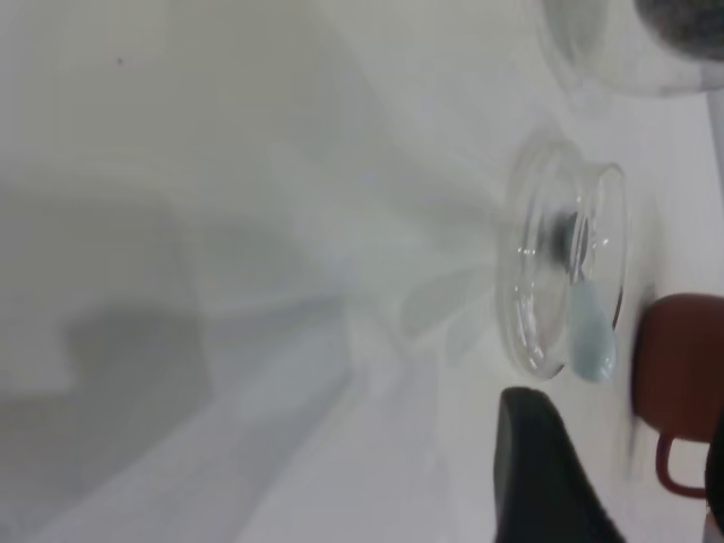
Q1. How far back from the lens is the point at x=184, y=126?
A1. about 111 millimetres

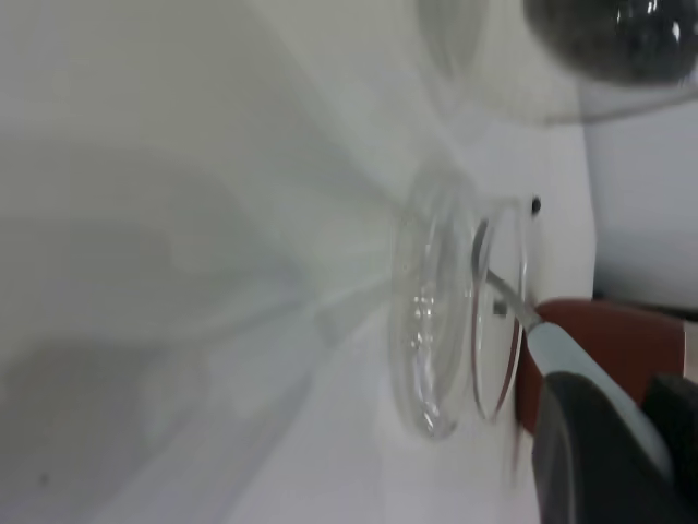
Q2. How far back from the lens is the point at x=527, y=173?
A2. about 383 millimetres

